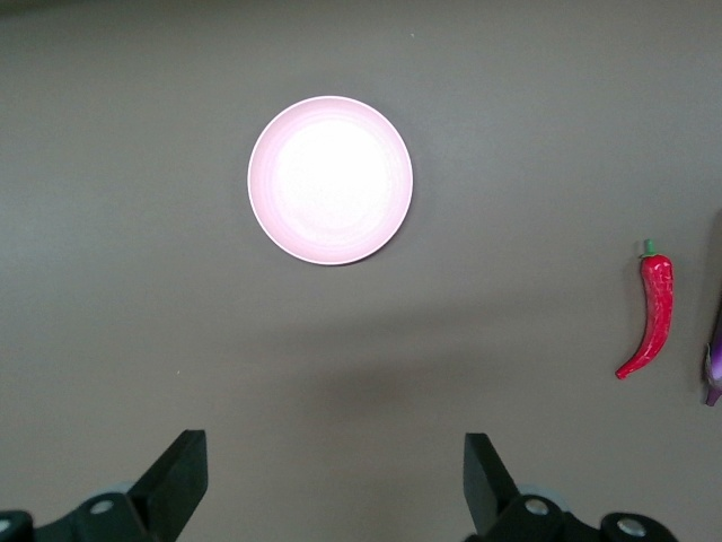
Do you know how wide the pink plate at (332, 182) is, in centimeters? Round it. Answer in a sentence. From the image, the width of the pink plate at (332, 182) is estimated at 20 cm.
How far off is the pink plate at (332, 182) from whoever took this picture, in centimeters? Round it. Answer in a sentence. The estimated depth of the pink plate at (332, 182) from the camera is 53 cm.
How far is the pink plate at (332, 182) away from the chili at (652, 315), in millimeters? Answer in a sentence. Measured in 3D, the distance from the pink plate at (332, 182) to the chili at (652, 315) is 423 mm.
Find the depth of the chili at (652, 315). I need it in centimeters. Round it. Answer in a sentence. The camera is separated from the chili at (652, 315) by 53 cm.
